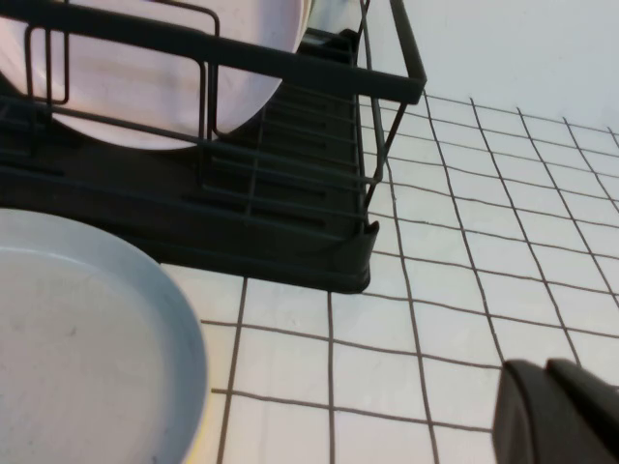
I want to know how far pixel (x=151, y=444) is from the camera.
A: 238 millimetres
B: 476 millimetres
A
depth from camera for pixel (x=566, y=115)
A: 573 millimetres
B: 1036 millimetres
A
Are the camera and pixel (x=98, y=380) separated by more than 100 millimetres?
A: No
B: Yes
B
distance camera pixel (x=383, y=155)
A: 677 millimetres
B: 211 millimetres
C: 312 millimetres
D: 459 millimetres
C
